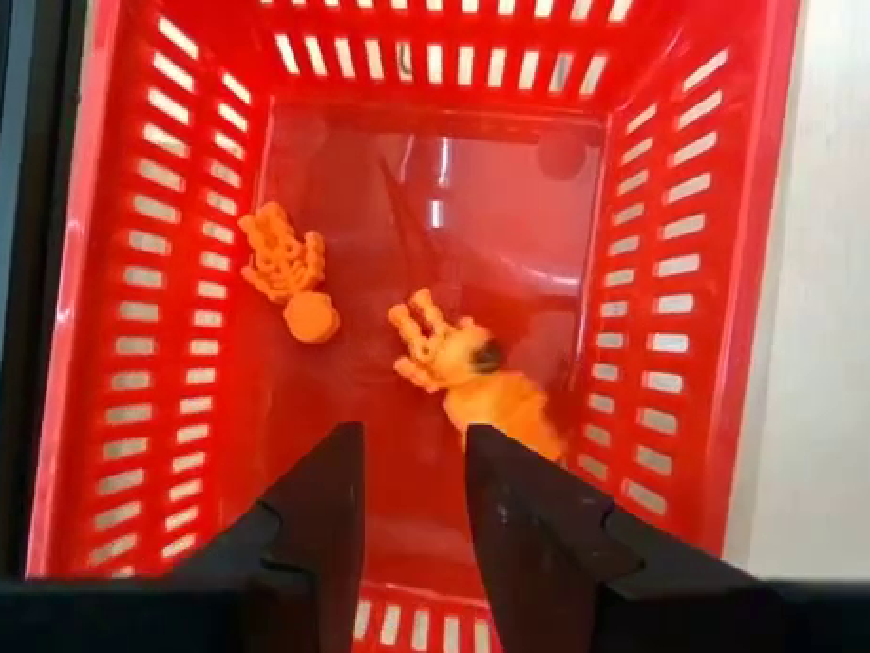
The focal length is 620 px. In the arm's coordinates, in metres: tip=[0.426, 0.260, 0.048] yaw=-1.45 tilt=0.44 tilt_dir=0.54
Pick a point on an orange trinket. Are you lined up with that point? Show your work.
Orange trinket: pixel (479, 382)
Where the gripper would land: (436, 429)
Gap right in the picture ~ 0.011 m
Gap up in the picture ~ 0.012 m
Picture right, in the arm's axes = (cos(yaw), sin(yaw)) = (cos(-1.45), sin(-1.45)) = (0.121, -0.993)
Picture up, in the arm's axes = (-sin(yaw), cos(yaw)) = (0.993, 0.121)
Move = gap right * picture right + gap up * picture up = 0.011 * (0.121, -0.993) + 0.012 * (0.993, 0.121) = (0.013, -0.009) m
New position = tip + move = (0.426, 0.260) + (0.013, -0.009) = (0.439, 0.251) m
Distance to move = sqrt(0.013**2 + (-0.009)**2) = 0.016 m
Lined up (within 0.02 m)? 0.016 < 0.02, so yes
